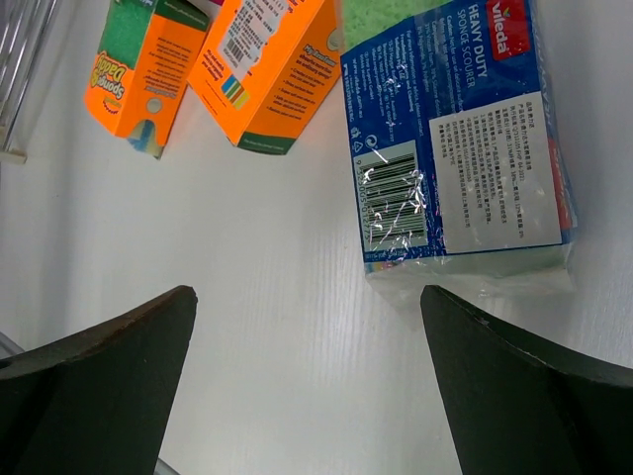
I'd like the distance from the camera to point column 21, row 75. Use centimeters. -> Approximately 53.0 centimeters.
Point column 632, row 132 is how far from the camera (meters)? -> Close to 0.158 meters.
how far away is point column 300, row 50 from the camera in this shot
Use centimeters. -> I'd say 20.6 centimeters.
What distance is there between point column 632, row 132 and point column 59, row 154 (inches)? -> About 22.4 inches.
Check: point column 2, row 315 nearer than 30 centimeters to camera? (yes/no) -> no
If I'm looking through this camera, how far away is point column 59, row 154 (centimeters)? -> 48.9 centimeters from the camera.
